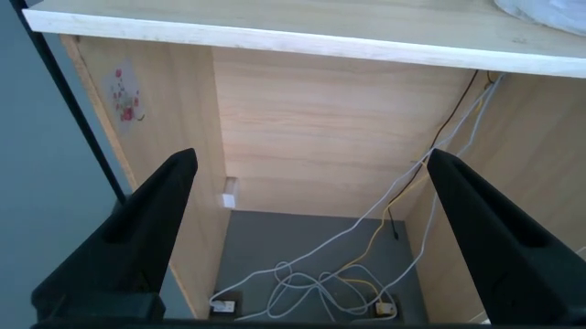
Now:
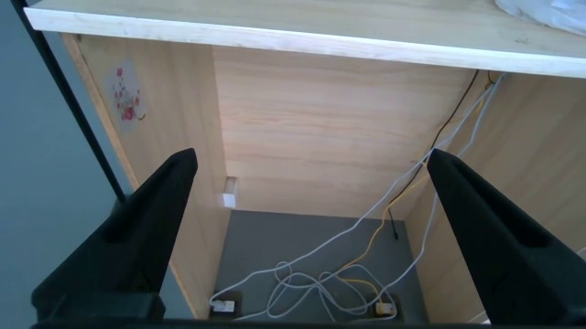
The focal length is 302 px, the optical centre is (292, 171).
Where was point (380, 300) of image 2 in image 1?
[380, 300]
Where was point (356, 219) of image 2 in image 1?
[356, 219]
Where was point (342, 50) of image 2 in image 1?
[340, 51]
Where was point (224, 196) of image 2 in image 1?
[224, 196]
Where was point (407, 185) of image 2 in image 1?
[407, 185]
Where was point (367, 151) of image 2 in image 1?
[367, 151]
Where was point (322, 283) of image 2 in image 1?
[322, 283]
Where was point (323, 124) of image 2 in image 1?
[323, 124]
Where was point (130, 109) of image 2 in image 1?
[129, 110]
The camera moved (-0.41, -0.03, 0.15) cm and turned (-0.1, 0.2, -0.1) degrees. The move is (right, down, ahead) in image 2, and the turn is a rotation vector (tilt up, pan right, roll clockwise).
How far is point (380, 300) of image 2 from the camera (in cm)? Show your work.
Match in image 1: (380, 300)
Lens distortion: small
Without the rotation = (380, 300) rotated by (0.1, -0.2, 0.1) degrees = (379, 299)
Shift in x = 379 - 380 = -1 px, too small to triangulate
Depth by eye ≈ 106.2 cm
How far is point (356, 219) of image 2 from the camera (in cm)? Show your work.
Match in image 1: (356, 219)
Lens distortion: small
Without the rotation = (356, 219) rotated by (0.1, -0.2, 0.1) degrees = (355, 219)
Shift in x = 355 - 356 = -1 px, too small to triangulate
Depth by eye ≈ 125.9 cm
